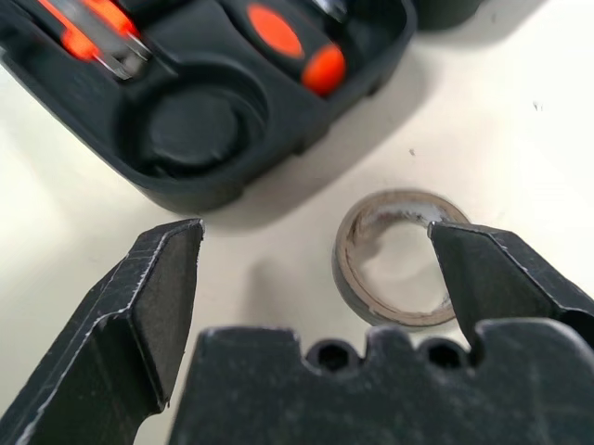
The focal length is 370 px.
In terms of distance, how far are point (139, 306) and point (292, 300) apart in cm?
7.2

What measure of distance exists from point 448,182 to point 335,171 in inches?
1.78

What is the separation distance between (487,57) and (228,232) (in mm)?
145

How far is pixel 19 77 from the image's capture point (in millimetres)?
134

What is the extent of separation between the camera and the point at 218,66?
14.4cm

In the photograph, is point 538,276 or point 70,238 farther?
point 70,238

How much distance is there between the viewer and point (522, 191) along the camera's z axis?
14.4cm

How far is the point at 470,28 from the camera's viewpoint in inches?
7.08

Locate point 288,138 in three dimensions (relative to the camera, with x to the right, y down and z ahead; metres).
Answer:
(-0.002, -0.027, 0.125)

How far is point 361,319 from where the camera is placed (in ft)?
0.412

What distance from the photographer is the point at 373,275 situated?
125mm

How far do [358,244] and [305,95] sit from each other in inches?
2.26

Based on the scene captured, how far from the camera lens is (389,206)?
0.435ft

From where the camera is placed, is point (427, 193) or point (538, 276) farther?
point (427, 193)

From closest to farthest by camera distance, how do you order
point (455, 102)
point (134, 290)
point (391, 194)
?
point (134, 290) < point (391, 194) < point (455, 102)

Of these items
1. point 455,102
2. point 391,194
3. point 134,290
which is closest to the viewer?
point 134,290

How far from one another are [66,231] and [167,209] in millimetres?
38

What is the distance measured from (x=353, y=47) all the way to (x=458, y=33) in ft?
0.196

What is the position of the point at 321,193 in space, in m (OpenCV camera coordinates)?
(0.011, -0.010, 0.144)

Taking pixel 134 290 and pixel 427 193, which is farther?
pixel 427 193

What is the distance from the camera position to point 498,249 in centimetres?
7.4

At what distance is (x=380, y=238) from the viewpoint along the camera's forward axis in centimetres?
13.1

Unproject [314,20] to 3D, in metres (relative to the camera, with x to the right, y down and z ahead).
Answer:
(0.009, -0.089, 0.165)
